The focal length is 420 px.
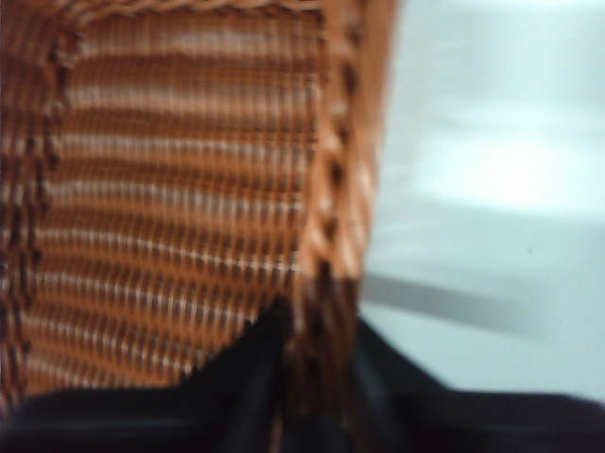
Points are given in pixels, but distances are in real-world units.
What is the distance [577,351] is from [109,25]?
0.22 m

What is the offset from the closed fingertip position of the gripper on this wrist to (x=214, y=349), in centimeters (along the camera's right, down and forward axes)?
(-3.8, 1.9, 4.4)

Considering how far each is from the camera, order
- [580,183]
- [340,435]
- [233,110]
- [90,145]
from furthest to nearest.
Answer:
[90,145]
[233,110]
[580,183]
[340,435]

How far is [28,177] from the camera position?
0.20 metres

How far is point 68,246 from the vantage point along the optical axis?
198 millimetres

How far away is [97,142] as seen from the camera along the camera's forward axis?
0.19 meters

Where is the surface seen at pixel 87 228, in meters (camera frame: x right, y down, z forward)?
(-0.100, 0.002, 0.193)

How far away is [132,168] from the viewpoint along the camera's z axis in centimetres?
18.6

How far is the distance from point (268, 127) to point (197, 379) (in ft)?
0.34

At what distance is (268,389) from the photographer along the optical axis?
0.09m

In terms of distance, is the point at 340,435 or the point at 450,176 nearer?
the point at 340,435

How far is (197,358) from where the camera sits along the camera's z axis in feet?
0.56

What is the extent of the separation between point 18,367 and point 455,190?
212mm

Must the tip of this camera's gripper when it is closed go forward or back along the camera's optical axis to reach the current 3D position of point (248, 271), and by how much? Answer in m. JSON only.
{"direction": "forward", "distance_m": 0.043}

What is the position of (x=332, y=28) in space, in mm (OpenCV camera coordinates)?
(6, -52, 112)

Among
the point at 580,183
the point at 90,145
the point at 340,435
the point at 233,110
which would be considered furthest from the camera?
the point at 90,145

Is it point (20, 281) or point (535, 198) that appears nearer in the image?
point (535, 198)

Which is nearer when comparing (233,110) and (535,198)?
(535,198)

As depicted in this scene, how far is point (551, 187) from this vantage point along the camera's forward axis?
5.49 inches

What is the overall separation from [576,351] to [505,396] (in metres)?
0.10

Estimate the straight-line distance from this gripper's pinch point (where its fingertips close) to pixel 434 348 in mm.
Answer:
54

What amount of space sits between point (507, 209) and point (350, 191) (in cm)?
6.5

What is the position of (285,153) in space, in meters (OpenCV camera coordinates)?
(-0.009, -0.027, 0.160)

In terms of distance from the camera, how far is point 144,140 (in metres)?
0.18

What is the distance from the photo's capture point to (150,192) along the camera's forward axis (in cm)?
18.1

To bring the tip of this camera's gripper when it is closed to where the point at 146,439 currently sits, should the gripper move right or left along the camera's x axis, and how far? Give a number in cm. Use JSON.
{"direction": "left", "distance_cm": 2.1}

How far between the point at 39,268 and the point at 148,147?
84mm
